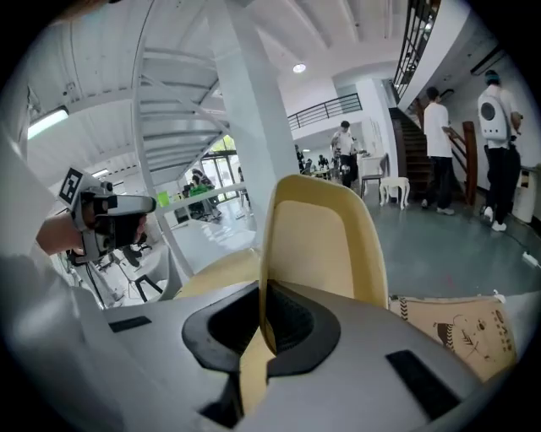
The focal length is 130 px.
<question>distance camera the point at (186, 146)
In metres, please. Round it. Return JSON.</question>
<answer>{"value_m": 0.84}</answer>
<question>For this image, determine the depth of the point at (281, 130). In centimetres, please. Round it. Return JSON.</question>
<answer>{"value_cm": 59}</answer>
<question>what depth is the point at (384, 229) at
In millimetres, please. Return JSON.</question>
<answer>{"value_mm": 1185}</answer>
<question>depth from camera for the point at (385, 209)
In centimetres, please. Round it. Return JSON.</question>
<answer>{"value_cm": 154}</answer>
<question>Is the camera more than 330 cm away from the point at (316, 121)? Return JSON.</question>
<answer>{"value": true}</answer>
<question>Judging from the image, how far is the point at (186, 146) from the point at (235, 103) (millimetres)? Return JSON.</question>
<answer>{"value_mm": 594}</answer>
